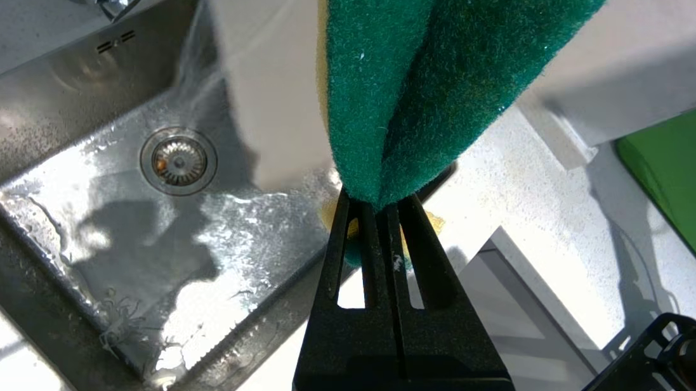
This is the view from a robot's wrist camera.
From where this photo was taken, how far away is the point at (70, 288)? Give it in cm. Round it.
55
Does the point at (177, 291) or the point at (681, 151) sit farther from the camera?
point at (681, 151)
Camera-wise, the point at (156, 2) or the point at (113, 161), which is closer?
point at (156, 2)
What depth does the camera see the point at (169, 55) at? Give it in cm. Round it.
59
